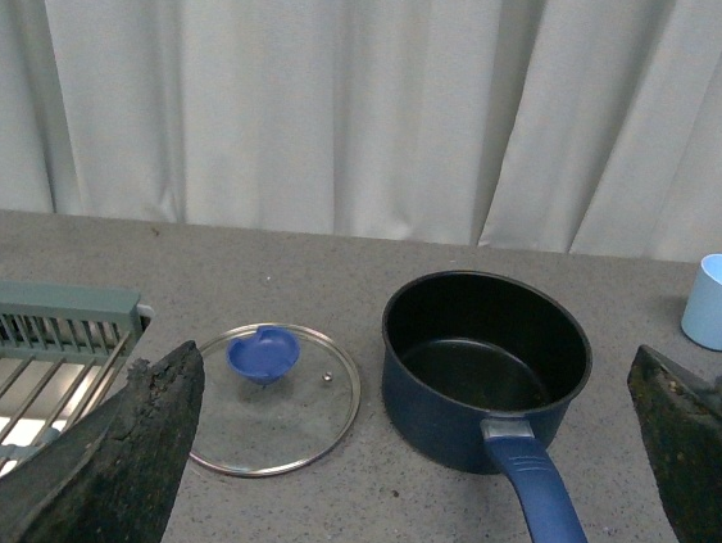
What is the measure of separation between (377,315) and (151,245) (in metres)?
0.315

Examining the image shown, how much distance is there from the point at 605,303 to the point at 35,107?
761 millimetres

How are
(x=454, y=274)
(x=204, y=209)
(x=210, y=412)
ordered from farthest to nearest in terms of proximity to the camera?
(x=204, y=209) > (x=454, y=274) > (x=210, y=412)

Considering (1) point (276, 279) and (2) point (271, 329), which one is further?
(1) point (276, 279)

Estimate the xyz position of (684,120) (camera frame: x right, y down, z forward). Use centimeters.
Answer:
(37.0, -17.3, 57.7)

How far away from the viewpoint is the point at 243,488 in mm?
389

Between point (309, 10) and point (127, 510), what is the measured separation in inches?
22.38

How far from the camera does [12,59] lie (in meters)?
0.613

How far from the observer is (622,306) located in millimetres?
612

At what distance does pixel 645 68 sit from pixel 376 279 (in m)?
0.382

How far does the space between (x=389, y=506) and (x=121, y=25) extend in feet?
1.872

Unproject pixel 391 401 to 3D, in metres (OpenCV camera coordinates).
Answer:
(0.025, 0.107, 0.422)

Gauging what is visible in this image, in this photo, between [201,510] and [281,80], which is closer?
[201,510]

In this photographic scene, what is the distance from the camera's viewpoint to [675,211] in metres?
0.666

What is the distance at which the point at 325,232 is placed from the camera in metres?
0.710

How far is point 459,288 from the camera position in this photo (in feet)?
1.616

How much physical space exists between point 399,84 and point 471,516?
458 millimetres

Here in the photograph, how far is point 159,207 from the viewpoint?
0.704 meters

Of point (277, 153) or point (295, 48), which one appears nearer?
point (295, 48)

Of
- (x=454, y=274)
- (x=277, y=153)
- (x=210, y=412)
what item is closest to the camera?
(x=210, y=412)

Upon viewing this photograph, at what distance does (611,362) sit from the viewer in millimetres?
531

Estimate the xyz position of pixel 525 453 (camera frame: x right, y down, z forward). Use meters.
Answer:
(0.104, 0.115, 0.322)

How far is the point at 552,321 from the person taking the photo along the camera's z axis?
46.0cm
